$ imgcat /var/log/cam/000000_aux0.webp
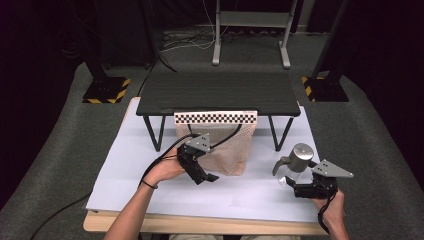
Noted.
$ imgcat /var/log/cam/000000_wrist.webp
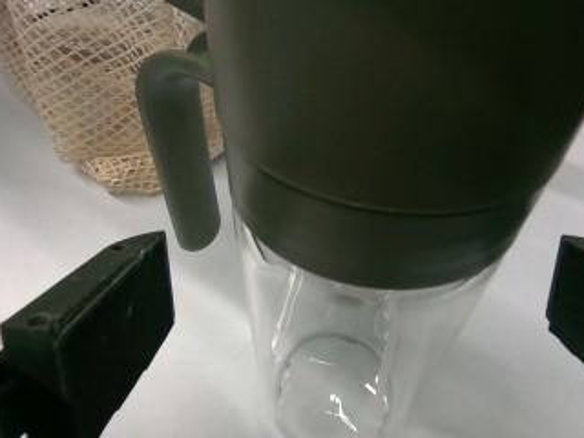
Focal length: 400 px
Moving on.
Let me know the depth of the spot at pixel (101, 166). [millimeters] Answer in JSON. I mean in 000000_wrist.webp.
{"result_mm": 236}
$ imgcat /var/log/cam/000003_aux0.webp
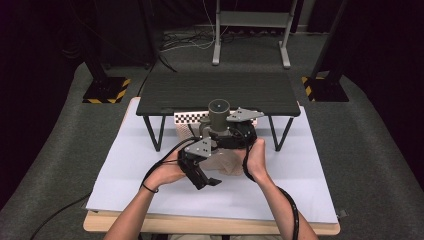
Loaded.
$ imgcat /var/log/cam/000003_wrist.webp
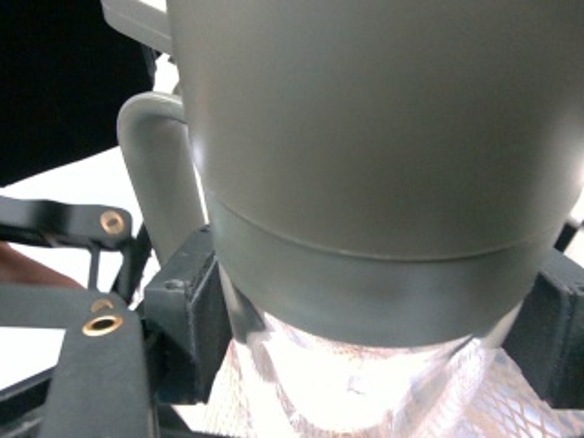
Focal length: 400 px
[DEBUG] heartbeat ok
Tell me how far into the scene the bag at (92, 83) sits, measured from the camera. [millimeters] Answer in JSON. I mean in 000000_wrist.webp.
{"result_mm": 226}
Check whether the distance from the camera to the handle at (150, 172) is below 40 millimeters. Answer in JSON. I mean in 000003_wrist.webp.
{"result": false}
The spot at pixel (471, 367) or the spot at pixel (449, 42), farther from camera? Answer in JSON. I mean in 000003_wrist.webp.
{"result": "spot at pixel (471, 367)"}
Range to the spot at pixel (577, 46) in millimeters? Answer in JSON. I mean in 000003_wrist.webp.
{"result_mm": 36}
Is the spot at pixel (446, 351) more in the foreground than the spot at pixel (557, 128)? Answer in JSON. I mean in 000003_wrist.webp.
{"result": false}
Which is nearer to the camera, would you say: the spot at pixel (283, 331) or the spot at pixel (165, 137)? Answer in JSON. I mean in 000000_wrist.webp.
{"result": "spot at pixel (165, 137)"}
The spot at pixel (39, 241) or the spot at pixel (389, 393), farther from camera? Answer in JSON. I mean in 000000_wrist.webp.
{"result": "spot at pixel (39, 241)"}
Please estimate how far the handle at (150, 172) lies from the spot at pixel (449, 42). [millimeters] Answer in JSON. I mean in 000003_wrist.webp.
{"result_mm": 72}
